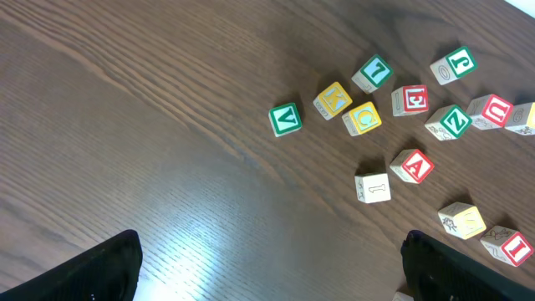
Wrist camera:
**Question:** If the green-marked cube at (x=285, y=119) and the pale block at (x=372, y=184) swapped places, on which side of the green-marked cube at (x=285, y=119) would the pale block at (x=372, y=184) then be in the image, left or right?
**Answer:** left

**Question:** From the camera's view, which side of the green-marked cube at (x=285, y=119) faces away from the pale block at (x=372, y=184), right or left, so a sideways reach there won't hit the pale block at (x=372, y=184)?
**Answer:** left

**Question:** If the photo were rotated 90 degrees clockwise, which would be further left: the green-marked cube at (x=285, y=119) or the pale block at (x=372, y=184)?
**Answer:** the pale block

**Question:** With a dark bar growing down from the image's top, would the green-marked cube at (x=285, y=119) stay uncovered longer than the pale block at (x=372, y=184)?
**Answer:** no

